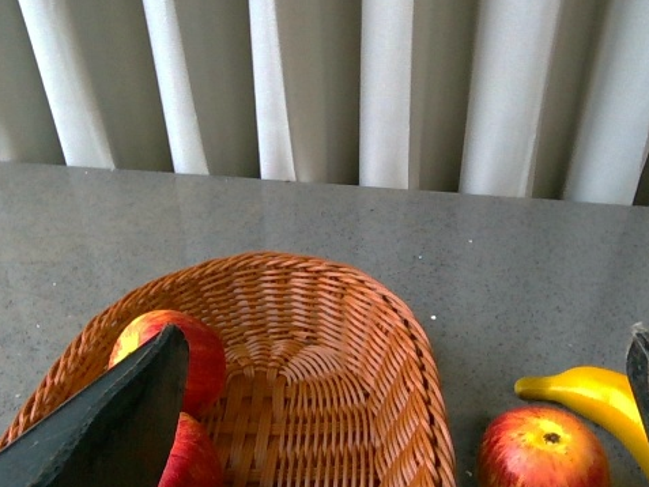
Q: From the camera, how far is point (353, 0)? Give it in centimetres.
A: 59.4 centimetres
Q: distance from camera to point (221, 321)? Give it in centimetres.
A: 42.9 centimetres
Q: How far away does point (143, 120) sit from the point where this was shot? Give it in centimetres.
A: 72.6 centimetres
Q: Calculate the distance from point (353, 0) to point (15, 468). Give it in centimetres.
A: 60.9 centimetres
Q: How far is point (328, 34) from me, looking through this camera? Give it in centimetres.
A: 60.0 centimetres
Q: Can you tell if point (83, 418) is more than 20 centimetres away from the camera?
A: nope
